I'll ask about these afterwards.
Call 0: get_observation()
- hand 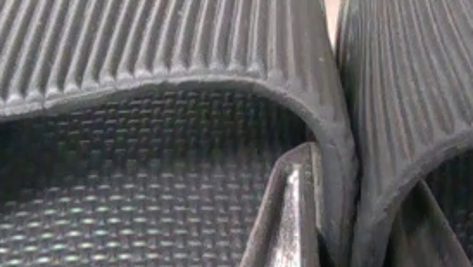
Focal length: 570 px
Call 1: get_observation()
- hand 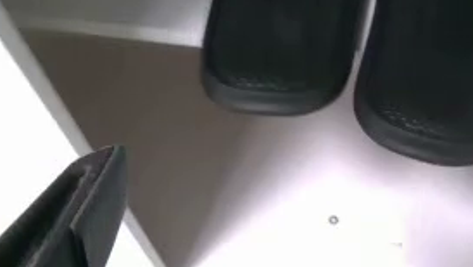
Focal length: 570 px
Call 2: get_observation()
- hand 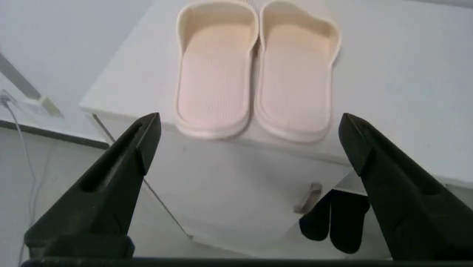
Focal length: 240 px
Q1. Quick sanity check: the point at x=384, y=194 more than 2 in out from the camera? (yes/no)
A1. Yes.

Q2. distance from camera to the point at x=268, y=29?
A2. 11.5 in.

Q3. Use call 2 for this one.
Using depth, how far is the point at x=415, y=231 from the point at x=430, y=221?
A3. 0.3 in.

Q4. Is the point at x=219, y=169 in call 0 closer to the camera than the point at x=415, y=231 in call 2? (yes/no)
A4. No.

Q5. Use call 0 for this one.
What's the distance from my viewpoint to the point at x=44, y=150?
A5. 5.5 in.

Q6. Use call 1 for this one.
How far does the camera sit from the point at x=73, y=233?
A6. 3.9 in.

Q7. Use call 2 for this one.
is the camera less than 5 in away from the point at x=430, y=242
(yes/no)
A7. Yes.

